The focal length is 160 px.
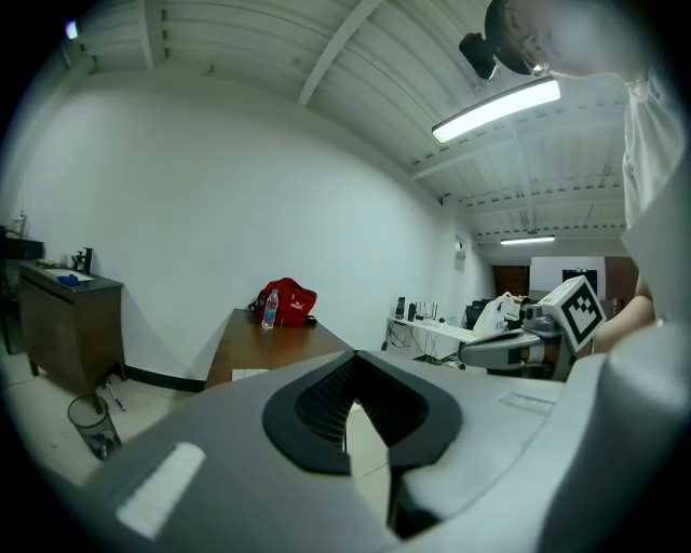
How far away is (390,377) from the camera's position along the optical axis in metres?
0.072

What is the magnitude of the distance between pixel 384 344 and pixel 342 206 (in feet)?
5.115

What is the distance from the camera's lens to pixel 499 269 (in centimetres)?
395.4

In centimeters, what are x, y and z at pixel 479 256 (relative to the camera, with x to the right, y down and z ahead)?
(342.4, -48.6, 359.7)

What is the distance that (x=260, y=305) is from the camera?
969mm

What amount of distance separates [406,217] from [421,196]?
60.8 cm

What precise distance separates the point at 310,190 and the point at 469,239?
307.2cm

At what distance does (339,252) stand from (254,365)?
45.37 inches

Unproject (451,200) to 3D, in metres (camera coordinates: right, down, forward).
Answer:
(1.775, -1.296, 2.410)

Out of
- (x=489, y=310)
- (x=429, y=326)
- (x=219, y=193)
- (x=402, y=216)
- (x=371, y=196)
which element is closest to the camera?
(x=219, y=193)

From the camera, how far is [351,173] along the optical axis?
59.11 inches

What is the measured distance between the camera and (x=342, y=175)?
1.447 metres

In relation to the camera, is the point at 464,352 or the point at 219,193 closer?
the point at 464,352

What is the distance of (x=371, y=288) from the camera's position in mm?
1676

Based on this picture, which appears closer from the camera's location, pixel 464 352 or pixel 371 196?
pixel 464 352

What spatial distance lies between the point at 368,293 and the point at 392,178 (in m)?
1.450

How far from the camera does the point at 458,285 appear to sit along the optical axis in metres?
2.455

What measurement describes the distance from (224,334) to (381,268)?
150.0cm

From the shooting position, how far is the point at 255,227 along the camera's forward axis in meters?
1.069

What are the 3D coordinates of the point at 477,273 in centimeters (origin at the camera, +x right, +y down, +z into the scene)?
(318.1, -3.0, 343.3)

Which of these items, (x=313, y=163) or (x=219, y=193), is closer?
(x=219, y=193)

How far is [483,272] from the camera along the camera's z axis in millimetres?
3762

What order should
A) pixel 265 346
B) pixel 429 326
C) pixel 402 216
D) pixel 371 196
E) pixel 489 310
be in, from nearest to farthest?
pixel 265 346
pixel 489 310
pixel 429 326
pixel 371 196
pixel 402 216
